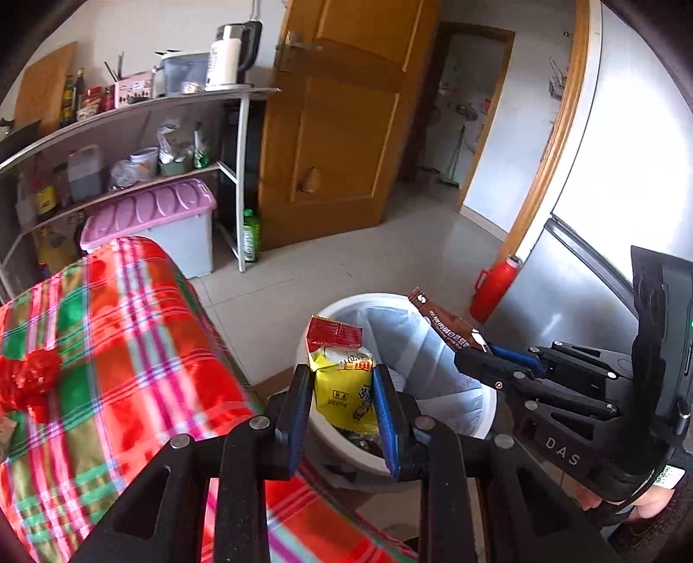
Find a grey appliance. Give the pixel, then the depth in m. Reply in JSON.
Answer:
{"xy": [563, 303], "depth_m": 0.451}

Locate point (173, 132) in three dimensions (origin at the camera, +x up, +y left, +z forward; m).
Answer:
(0.611, 0.607, 0.658)

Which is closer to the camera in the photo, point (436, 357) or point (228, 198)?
point (436, 357)

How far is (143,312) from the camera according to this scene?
210 millimetres

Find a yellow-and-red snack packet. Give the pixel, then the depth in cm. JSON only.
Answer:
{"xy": [342, 373], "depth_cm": 11.1}

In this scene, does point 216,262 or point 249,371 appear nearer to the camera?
point 249,371

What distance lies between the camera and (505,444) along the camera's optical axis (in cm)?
6.2

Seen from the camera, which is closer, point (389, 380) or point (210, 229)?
point (389, 380)

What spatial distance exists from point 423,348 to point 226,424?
1.021 feet

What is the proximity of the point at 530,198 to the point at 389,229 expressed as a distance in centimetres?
91.9

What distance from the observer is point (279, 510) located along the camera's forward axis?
12.7 centimetres

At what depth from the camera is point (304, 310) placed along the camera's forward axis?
98.3 cm

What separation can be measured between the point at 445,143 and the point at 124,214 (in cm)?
337.1

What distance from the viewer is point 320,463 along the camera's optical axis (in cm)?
29.4

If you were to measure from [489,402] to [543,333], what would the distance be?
15.73 inches

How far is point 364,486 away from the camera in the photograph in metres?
0.281

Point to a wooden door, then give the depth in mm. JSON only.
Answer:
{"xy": [342, 121], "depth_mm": 966}

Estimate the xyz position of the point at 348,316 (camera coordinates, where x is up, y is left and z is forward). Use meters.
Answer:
(-0.018, -0.006, 0.358)

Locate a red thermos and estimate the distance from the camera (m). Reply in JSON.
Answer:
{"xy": [494, 290], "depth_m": 0.978}

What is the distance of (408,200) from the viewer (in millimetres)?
2130

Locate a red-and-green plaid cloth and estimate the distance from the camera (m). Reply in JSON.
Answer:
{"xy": [130, 338], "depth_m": 0.186}

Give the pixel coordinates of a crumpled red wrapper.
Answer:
(30, 381)

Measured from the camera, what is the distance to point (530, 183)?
64.50 inches
